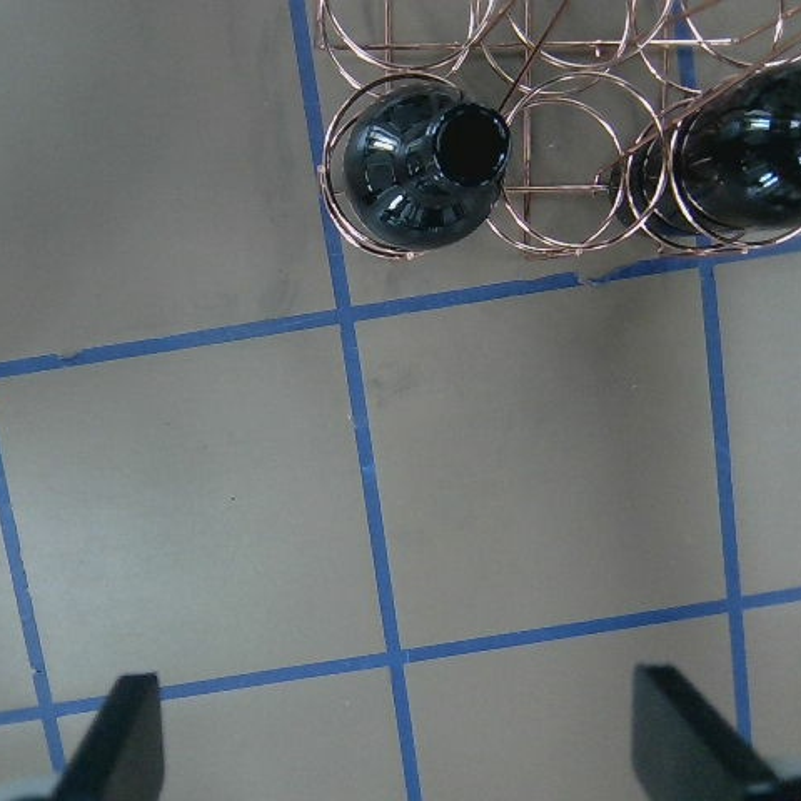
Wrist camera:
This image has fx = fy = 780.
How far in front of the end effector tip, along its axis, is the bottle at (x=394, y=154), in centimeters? 18.0 centimeters
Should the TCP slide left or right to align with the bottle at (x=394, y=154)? Right
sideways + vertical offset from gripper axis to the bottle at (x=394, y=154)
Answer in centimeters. Right: 1.3 centimeters / up: 14.1 centimeters
